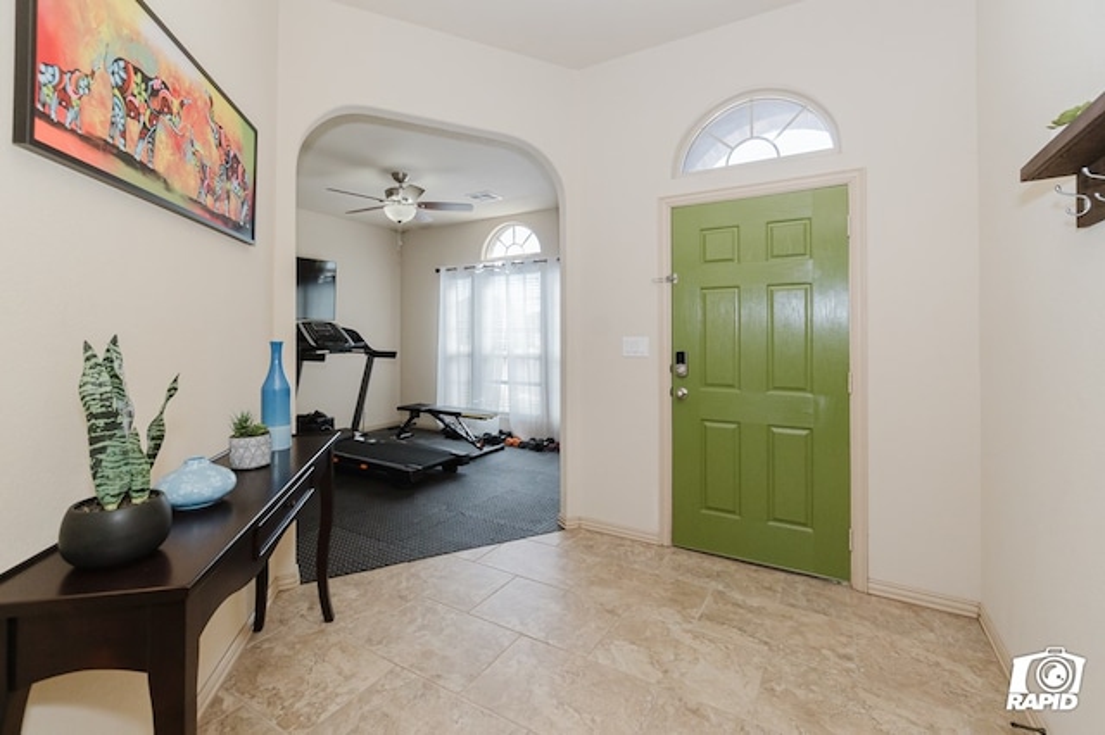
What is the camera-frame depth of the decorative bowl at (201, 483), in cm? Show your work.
Opposite edges: (173, 509), (227, 467)
True size across the view ≈ 17.6 cm
Apparent size = √((227 − 173)² + (509 − 467)²) = 68 px
Focal length ≈ 460 px
Distance from the camera = focal length × true size ÷ apparent size = 460 × 17.6 ÷ 68 = 119.1 cm
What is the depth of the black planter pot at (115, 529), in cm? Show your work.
Opposite edges: (58, 538), (171, 524)
True size across the view ≈ 21.3 cm
Apparent size = √((171 − 58)² + (538 − 524)²) = 114 px
Distance from the camera = focal length × true size ÷ apparent size = 460 × 21.3 ÷ 114 = 85.9 cm
